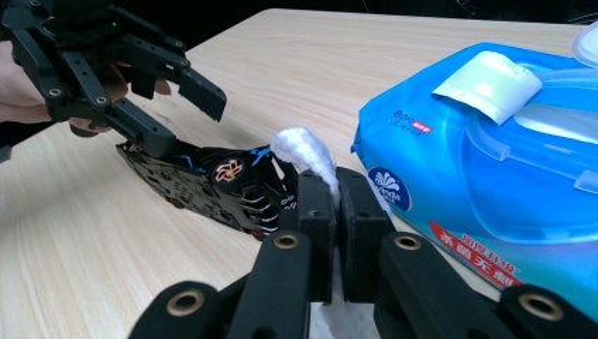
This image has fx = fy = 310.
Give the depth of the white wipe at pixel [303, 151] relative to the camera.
~11.3 centimetres
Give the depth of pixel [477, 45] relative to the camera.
~18.7 centimetres
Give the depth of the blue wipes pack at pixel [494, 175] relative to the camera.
~13.7 centimetres
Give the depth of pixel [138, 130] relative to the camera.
~18.8 centimetres
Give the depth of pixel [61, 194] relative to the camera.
~32.0 centimetres
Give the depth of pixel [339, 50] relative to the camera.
~40.7 centimetres
